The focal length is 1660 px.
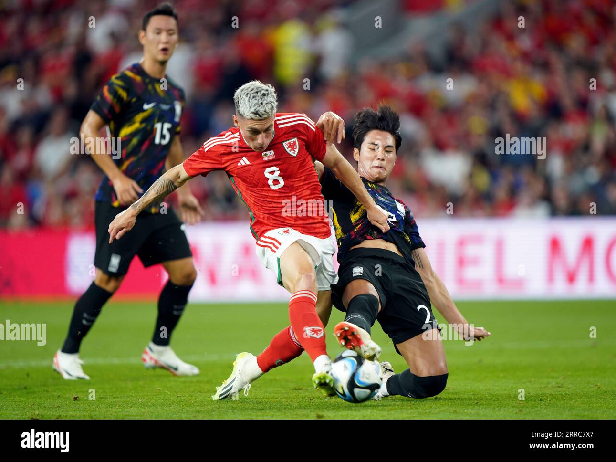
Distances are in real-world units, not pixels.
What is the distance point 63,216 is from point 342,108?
5768 millimetres

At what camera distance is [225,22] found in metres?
36.9

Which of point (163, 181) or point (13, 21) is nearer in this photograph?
point (163, 181)

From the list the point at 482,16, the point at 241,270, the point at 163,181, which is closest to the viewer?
the point at 163,181

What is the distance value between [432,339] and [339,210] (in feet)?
3.74

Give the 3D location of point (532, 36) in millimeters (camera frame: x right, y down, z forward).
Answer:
(4642, -4025, 34346)

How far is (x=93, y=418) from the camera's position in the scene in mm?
9296

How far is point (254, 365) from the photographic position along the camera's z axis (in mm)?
10531

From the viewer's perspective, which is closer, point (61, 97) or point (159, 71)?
point (159, 71)

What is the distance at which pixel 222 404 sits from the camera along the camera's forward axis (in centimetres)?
1032

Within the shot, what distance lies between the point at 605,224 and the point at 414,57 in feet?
33.7

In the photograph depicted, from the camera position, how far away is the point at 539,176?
2866 centimetres

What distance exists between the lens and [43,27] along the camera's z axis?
36654 mm

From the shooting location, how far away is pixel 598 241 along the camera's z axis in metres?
25.2

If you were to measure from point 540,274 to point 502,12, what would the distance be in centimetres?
1222

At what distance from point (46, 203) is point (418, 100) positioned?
7.53m

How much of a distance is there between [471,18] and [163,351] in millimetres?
25989

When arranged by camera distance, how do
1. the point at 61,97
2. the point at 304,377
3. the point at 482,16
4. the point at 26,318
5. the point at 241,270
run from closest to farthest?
1. the point at 304,377
2. the point at 26,318
3. the point at 241,270
4. the point at 61,97
5. the point at 482,16

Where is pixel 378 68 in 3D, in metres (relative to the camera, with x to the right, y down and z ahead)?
(1.45, -3.36, 34.38)

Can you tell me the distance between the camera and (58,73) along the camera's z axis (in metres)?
32.6

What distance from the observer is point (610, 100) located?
3028 cm

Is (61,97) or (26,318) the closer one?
(26,318)

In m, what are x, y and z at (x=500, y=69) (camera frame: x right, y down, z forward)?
(3.77, -3.17, 32.53)
